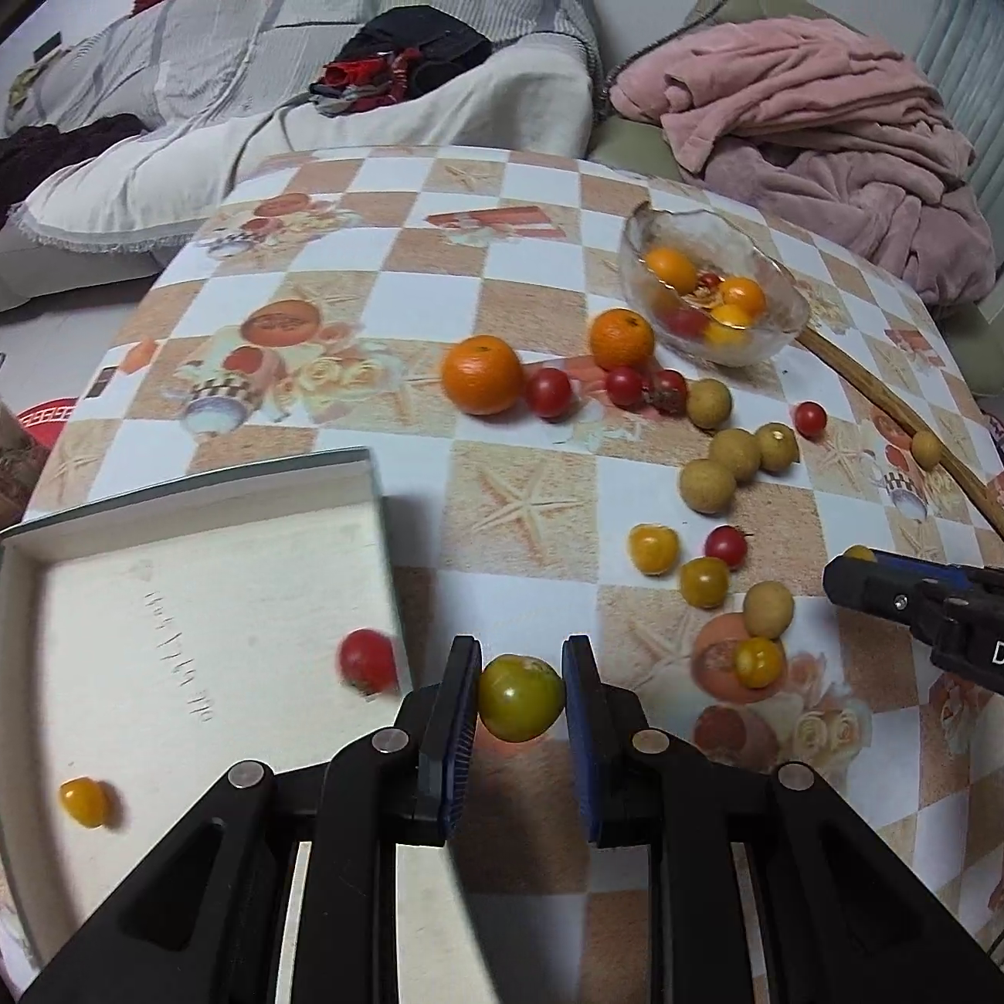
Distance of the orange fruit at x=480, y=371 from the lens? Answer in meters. 0.199 meters
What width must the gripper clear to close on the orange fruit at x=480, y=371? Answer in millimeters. 36 millimeters
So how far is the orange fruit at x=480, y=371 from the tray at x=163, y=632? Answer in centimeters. 17.8 centimeters
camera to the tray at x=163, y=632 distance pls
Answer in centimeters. 15.3 centimeters
